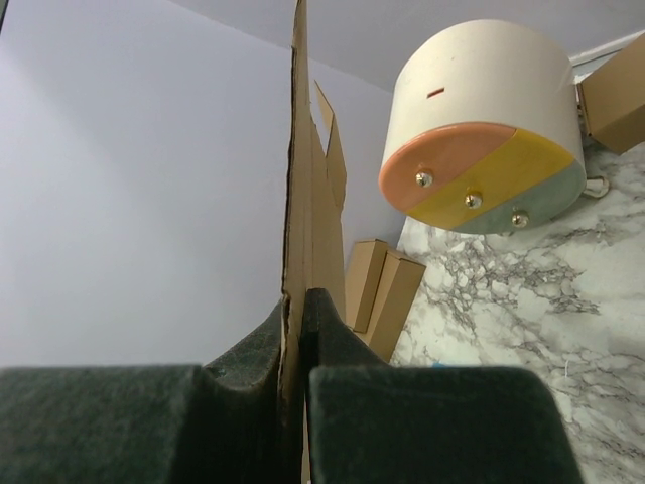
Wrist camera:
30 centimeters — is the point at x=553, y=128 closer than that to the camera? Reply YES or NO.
NO
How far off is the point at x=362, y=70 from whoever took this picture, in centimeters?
91 centimeters
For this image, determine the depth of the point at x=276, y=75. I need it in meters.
0.90 meters
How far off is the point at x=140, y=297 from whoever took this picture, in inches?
34 inches
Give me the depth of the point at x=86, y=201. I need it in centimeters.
81 centimeters
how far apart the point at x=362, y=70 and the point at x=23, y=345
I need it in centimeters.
93 centimeters
